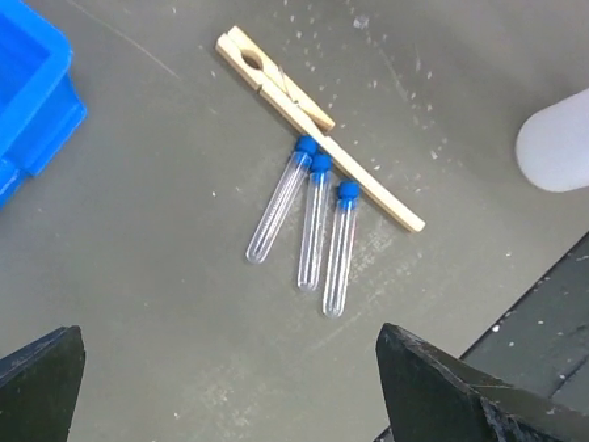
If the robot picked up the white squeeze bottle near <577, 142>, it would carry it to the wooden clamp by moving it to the left in the frame.
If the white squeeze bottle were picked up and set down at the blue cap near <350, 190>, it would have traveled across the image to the left.
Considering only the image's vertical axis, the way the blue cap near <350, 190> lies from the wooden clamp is down.
